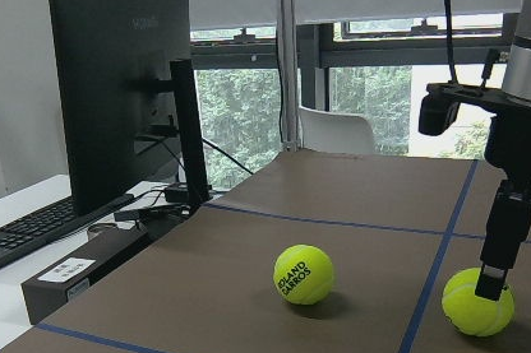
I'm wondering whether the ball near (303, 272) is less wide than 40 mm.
No.
